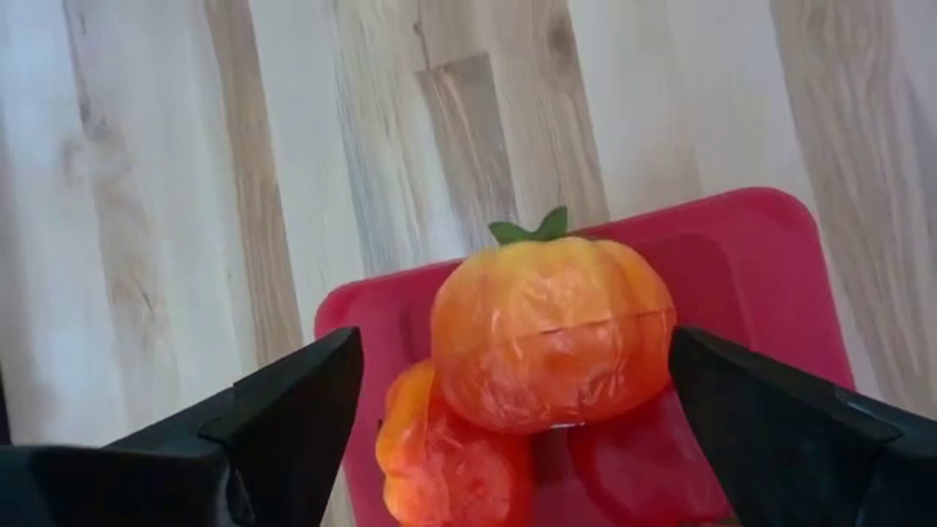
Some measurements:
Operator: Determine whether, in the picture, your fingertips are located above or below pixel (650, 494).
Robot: In the picture, the fingertips are above pixel (650, 494).
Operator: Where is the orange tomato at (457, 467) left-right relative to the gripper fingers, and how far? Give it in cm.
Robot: With respect to the gripper tips, the lateral displacement of the orange tomato at (457, 467) is 1.6 centimeters to the left.
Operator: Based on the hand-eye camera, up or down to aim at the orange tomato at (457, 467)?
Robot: In the camera picture, the jaws need to travel toward the orange tomato at (457, 467) by going down.
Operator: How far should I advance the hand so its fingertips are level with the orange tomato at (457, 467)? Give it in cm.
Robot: Moving straight along its axis, the tool tip reaches the level of the orange tomato at (457, 467) after 3.8 centimeters.
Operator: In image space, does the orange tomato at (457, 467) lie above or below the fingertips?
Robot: The orange tomato at (457, 467) appears below the fingertips in the shot.
